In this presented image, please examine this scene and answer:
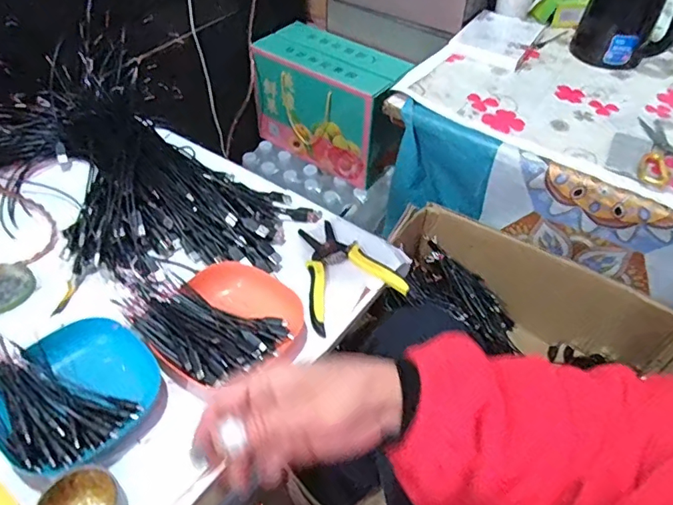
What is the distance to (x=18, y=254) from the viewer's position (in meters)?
0.60

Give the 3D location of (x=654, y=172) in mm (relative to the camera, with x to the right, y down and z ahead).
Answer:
(444, -111, 709)

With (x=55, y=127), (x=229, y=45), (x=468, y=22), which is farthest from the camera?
(x=229, y=45)

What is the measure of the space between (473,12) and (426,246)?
0.46 m

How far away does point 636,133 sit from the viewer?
0.78 meters

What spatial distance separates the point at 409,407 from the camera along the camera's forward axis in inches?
13.65

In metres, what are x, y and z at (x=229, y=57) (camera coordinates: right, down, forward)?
(-0.226, -0.413, 1.073)

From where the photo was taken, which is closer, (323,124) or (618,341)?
(618,341)

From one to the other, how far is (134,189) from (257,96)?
0.61 meters

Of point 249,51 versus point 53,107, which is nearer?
point 53,107

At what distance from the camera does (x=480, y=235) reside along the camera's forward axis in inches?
32.64

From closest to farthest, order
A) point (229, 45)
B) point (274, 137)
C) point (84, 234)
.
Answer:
point (84, 234) → point (229, 45) → point (274, 137)

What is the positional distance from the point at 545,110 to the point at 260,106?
627 millimetres

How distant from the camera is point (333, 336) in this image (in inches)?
20.87

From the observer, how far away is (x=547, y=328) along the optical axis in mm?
866

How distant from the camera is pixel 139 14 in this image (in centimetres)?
84.4

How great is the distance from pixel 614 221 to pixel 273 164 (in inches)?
29.32

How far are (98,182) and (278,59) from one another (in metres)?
0.53

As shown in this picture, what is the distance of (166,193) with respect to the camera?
61.8 centimetres

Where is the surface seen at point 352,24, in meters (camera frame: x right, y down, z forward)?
(0.033, -0.484, 1.075)

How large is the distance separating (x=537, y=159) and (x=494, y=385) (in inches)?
19.14

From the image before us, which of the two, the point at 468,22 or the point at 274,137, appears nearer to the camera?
the point at 468,22

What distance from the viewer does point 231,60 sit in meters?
1.08
